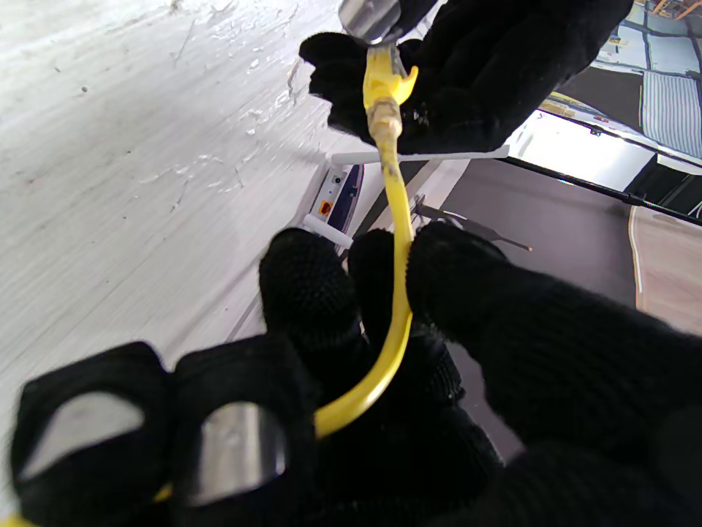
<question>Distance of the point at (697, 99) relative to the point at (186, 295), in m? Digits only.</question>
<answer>2.154</answer>
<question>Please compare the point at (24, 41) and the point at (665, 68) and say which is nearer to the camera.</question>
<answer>point at (24, 41)</answer>
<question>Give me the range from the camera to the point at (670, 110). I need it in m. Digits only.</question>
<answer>1.517</answer>
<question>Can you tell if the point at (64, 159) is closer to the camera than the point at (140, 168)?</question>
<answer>Yes</answer>
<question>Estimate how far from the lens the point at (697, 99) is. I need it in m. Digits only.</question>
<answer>1.565</answer>
